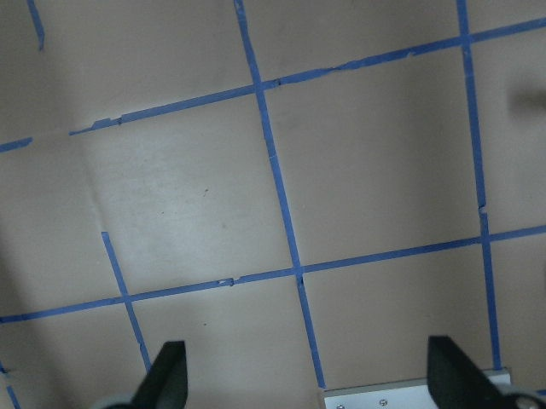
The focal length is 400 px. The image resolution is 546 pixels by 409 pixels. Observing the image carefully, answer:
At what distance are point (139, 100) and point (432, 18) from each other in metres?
0.355

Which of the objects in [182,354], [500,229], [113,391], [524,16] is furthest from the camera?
[113,391]

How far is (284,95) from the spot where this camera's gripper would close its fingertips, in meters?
0.366

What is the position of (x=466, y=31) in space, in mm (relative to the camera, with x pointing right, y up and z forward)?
(213, 192, 439)

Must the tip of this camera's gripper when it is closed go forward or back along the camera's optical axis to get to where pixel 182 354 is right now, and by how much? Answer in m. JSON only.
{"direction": "back", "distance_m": 0.021}

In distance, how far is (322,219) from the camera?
0.509 metres

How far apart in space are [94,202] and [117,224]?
0.137 ft

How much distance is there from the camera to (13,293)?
22.71 inches

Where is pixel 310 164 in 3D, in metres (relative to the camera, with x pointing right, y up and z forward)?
(0.044, 0.050, 0.492)

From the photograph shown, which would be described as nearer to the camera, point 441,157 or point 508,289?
point 441,157

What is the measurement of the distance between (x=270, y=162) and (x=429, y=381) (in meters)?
0.376

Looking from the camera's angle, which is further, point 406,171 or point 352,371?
point 352,371

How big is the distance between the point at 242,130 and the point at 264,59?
3.45 inches

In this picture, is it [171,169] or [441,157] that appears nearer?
[441,157]

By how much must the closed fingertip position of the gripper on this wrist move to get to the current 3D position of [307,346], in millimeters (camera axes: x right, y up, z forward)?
(34, -142, 398)

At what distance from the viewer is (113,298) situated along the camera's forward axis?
56.5 centimetres

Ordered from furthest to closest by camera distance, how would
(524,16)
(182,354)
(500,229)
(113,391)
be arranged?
(113,391) > (500,229) > (524,16) > (182,354)

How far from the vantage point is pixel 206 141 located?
49.6 centimetres

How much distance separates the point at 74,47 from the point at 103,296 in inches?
13.16

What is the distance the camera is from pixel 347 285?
1.737 ft

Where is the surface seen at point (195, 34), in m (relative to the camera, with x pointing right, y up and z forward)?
(-0.092, 0.199, 0.464)

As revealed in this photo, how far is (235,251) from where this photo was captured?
1.741 feet

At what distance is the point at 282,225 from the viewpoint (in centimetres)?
51.5

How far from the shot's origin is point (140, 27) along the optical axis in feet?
1.534

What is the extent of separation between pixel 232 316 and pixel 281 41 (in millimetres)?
366

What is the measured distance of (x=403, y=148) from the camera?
0.478 m

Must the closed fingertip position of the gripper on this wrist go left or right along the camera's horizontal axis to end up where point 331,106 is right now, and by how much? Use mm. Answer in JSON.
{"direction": "right", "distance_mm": 56}
